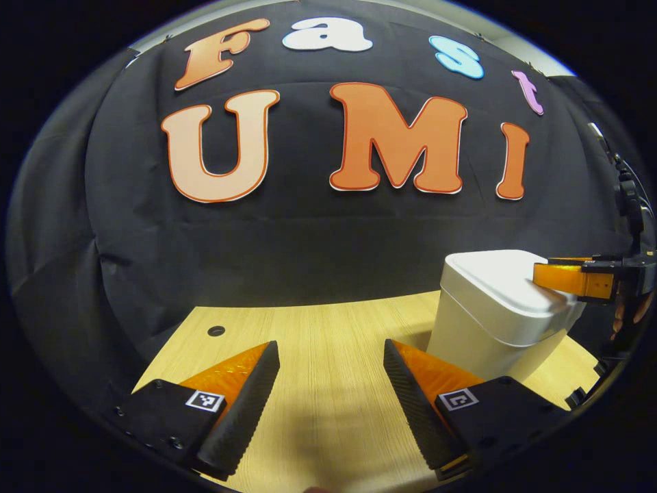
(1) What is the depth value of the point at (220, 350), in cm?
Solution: Looks like 42.0 cm.
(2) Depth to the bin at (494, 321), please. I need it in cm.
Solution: Looks like 16.5 cm.
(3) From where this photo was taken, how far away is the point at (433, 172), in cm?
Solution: 50.9 cm from the camera.
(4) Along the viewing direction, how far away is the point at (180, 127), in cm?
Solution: Approximately 39.2 cm.
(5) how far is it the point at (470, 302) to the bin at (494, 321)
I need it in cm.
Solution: Somewhere around 4.7 cm.
